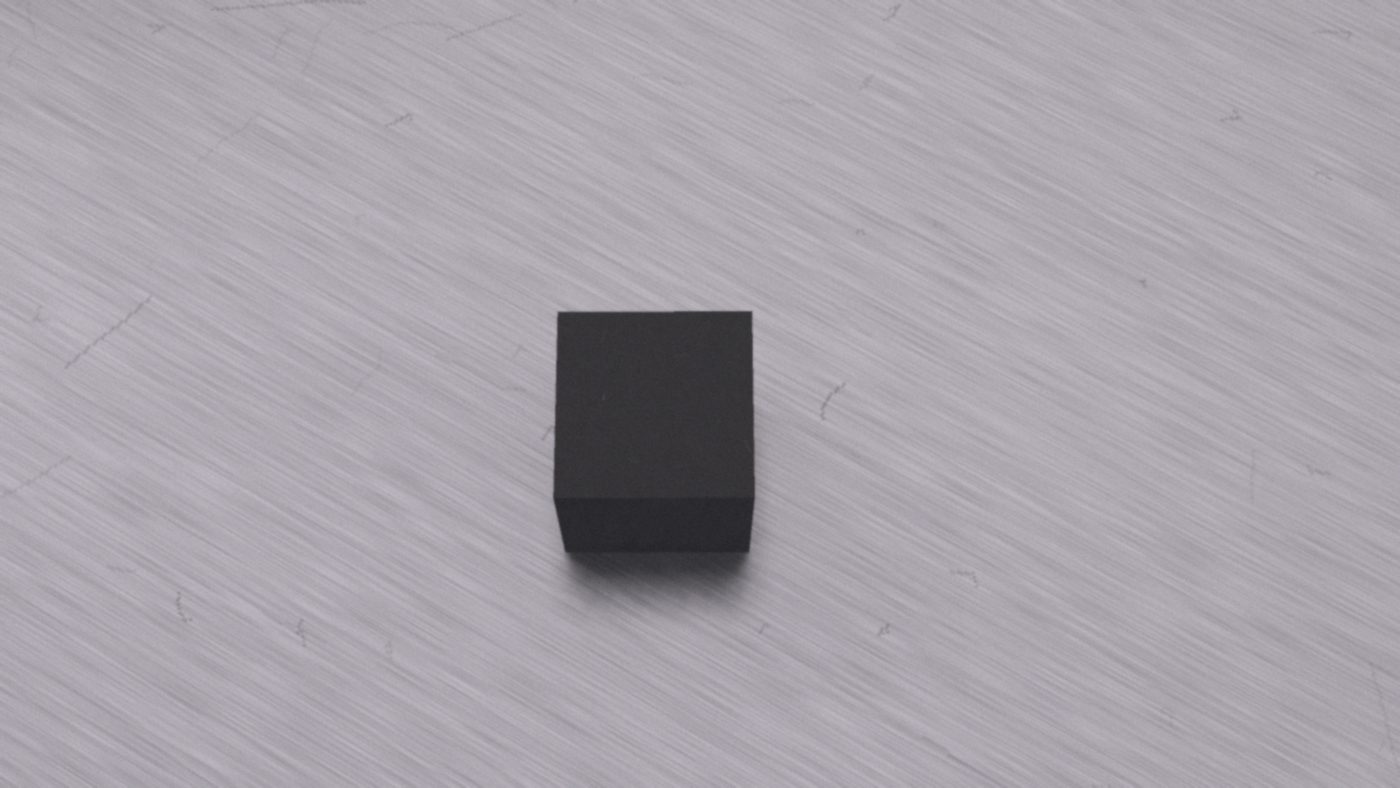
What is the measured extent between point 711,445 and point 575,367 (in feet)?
0.09

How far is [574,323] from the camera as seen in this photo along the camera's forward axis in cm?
35.4

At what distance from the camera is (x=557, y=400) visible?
34.9 centimetres

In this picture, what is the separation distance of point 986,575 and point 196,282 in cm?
16.6

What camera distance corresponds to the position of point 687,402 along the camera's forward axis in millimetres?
349

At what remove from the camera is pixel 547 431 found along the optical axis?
0.38 meters

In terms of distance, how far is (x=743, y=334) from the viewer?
0.35 m

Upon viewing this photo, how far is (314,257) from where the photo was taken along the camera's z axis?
1.300ft

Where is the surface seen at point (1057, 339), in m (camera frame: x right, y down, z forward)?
(0.071, -0.011, 0.391)

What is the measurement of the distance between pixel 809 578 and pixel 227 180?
0.14m

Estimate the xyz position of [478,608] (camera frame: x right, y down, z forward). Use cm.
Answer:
(-4.2, 4.0, 37.2)

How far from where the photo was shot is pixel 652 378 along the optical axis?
35.0 centimetres

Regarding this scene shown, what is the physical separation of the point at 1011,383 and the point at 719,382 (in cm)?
6.9

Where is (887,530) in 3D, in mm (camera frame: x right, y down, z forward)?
(36, 26, 377)

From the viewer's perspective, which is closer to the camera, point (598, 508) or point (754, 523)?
point (598, 508)

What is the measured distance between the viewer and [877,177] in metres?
0.40

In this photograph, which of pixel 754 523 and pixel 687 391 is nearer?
pixel 687 391

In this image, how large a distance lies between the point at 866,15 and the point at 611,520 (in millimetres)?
129

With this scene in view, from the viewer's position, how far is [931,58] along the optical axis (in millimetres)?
413

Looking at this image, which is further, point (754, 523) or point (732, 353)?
point (754, 523)
